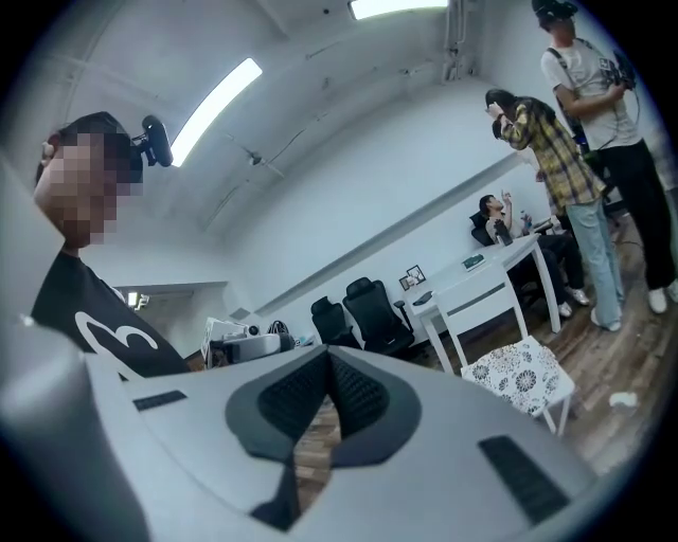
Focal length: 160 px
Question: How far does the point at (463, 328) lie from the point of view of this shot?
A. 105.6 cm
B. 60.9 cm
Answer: B.

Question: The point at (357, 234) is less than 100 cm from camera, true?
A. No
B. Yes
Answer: A.

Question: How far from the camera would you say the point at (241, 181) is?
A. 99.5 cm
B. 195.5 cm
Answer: B.

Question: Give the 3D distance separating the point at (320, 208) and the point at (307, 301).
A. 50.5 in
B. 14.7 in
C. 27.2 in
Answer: A.

